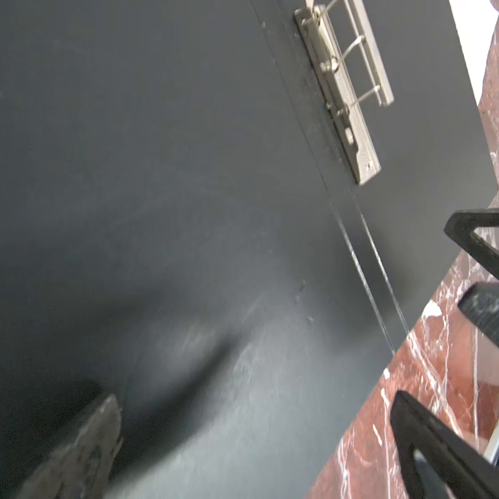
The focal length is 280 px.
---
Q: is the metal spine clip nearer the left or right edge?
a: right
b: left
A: a: right
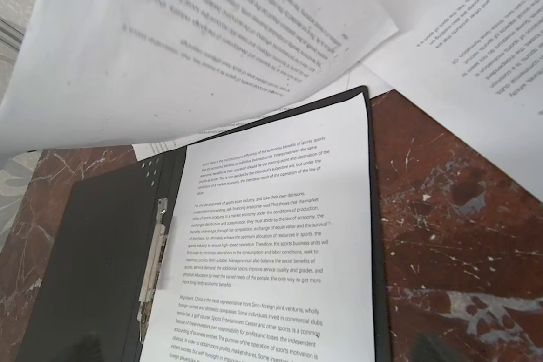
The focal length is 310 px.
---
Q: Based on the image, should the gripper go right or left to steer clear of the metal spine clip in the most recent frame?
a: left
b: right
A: b: right
